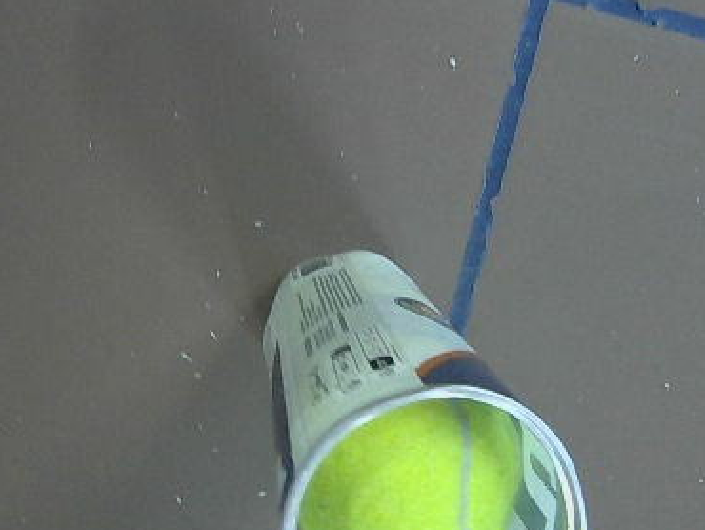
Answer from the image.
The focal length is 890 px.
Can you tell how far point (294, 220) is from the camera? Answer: 16.3in
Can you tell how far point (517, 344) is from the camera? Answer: 17.5in
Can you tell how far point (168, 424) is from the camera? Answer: 16.7in
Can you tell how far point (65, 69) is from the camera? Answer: 15.2in
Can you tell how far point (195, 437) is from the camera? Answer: 16.8in
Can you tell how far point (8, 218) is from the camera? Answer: 15.6in
